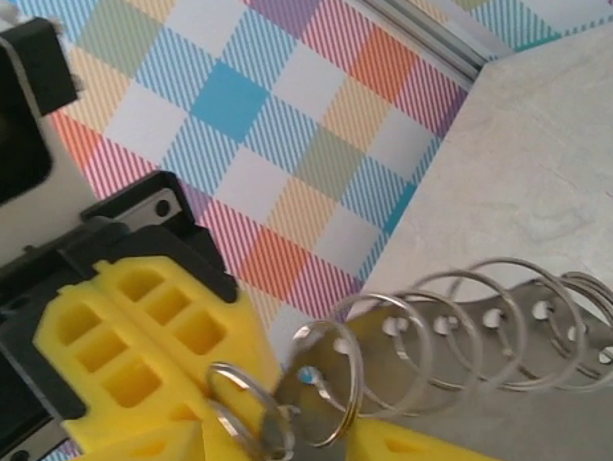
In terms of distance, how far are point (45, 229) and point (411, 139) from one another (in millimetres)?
750

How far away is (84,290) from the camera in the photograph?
127mm

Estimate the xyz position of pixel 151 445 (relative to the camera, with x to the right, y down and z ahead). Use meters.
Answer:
(-0.024, 0.034, 0.078)

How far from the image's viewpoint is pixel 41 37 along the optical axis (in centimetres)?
12.2

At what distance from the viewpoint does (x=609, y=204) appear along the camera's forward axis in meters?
0.465

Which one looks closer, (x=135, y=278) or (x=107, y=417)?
(x=107, y=417)

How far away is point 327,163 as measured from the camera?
80.3 centimetres

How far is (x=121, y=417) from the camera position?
10.3 cm

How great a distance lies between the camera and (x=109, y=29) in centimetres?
69.3

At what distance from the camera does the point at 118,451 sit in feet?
0.245

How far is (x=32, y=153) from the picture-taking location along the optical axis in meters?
0.131

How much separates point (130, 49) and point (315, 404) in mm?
702

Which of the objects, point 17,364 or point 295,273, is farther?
point 295,273

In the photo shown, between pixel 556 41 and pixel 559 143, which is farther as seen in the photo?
pixel 556 41

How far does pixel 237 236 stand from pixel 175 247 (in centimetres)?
63.2

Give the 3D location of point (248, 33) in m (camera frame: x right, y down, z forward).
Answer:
(-0.084, -0.281, 0.749)

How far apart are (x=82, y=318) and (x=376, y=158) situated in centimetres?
73.5
